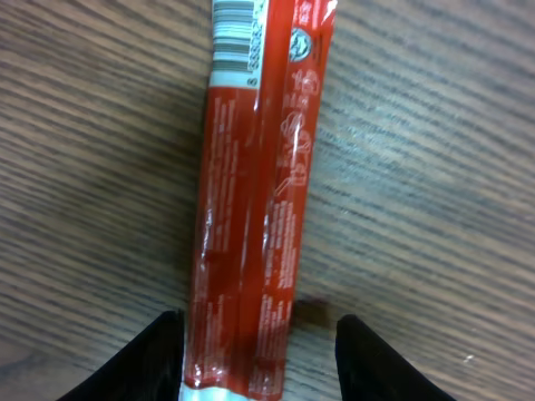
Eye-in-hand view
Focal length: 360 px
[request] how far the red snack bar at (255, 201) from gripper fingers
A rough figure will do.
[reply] 3 cm
